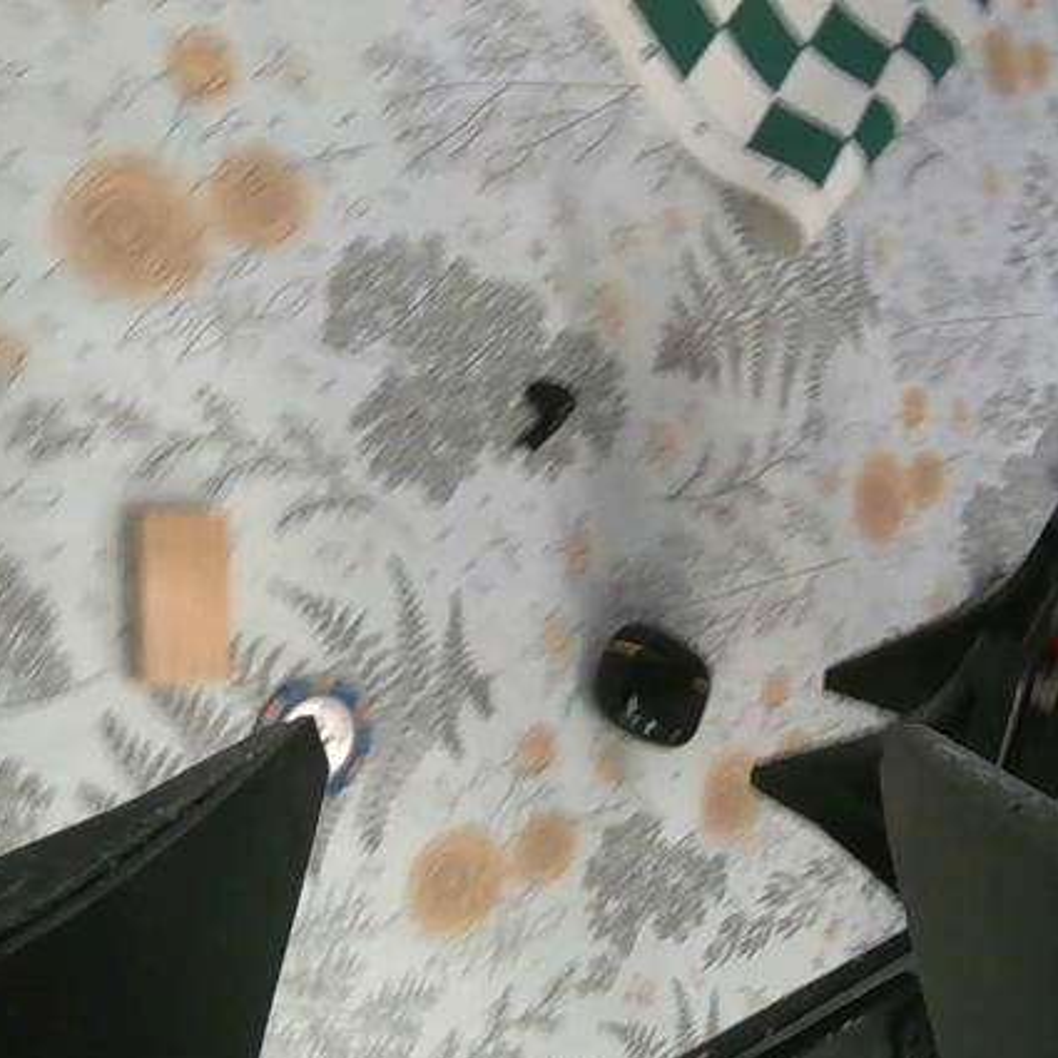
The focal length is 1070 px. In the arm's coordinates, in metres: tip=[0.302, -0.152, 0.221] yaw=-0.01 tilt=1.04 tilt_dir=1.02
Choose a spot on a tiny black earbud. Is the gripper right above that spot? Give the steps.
Tiny black earbud: pixel (548, 397)
Going straight down, the gripper lands at: (121, 649)
Error right in the image ≈ 0.151 m
Error up in the image ≈ 0.087 m
Image right, in the arm's axes = (cos(yaw), sin(yaw)) = (cos(-0.01), sin(-0.01)) = (1.000, -0.010)
Image up, in the arm's axes = (-sin(yaw), cos(yaw)) = (0.010, 1.000)
Move = error right × image right + error up × image up = 0.151 × (1.000, -0.010) + 0.087 × (0.010, 1.000) = (0.152, 0.085) m
New position = tip + move = (0.302, -0.152) + (0.152, 0.085) = (0.454, -0.067) m
Distance to move = √(0.152² + 0.085²) = 0.174 m
Lined up (within 0.02 m)? 0.174 ≥ 0.02, so no
